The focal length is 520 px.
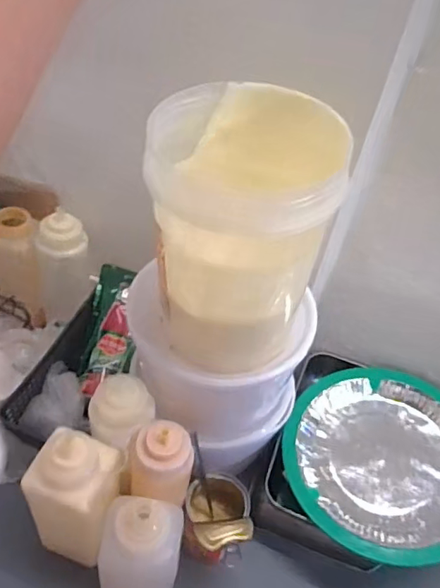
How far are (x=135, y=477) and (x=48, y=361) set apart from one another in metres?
0.214

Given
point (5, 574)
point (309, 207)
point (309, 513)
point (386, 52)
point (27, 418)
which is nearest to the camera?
point (309, 207)

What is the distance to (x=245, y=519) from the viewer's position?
0.580 m

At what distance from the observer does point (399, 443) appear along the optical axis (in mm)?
688

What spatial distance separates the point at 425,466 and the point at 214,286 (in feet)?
1.378

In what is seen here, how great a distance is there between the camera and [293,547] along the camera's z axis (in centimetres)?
63.9

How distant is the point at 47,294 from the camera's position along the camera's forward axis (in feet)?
2.690

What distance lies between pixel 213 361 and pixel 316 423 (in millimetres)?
245

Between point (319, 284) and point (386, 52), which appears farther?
point (319, 284)

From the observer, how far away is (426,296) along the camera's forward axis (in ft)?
2.190

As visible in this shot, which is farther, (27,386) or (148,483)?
(27,386)

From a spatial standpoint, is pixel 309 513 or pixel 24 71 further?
pixel 309 513

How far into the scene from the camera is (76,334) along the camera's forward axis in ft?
2.527

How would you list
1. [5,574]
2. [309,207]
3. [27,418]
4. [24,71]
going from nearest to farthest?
[24,71]
[309,207]
[5,574]
[27,418]

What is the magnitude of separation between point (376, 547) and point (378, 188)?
408 millimetres

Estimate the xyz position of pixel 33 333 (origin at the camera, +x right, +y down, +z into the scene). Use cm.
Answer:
(-27.5, 6.0, 76.2)

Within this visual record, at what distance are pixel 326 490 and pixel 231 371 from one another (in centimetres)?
23.8

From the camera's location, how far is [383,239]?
629 millimetres

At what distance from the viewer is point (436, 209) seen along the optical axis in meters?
0.592

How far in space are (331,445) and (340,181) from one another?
404 mm

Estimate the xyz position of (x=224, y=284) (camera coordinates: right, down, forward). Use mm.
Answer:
(3, -7, 436)

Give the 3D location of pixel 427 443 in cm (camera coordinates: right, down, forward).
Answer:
(27.4, 19.9, 68.9)

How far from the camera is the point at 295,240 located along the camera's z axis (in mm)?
414
